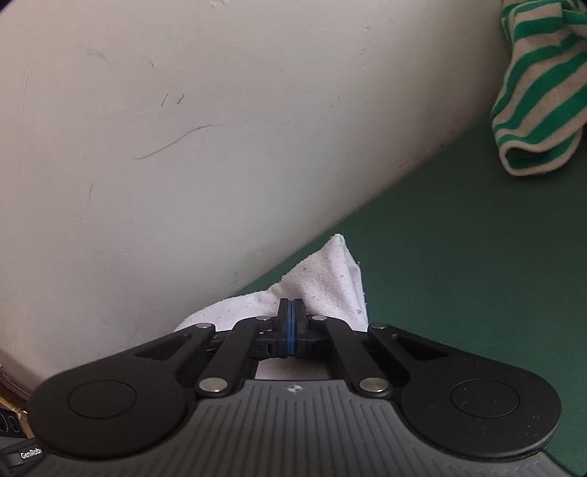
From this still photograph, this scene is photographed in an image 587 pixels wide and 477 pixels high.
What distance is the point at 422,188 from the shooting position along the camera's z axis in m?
0.20

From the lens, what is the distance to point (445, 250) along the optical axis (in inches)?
6.14

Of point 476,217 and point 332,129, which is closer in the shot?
point 476,217

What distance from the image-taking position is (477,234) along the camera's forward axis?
144 millimetres

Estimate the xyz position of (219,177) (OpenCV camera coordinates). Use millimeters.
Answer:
(-68, -54, 236)

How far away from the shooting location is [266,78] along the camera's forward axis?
0.607 ft

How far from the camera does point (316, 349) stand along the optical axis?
9.3 centimetres

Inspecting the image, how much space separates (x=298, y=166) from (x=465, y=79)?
17.4 centimetres

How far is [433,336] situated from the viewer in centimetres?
13.1

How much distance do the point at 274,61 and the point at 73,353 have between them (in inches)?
29.92

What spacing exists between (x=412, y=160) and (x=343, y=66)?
0.342 ft

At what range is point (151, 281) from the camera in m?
0.32

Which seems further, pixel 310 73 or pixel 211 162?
pixel 211 162

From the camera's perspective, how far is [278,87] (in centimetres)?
19.0

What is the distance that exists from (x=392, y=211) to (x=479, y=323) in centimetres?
11.7

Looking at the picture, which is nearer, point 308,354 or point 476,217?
point 308,354

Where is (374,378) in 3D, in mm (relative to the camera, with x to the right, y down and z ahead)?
(19, 34, 58)

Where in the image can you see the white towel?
(330, 282)
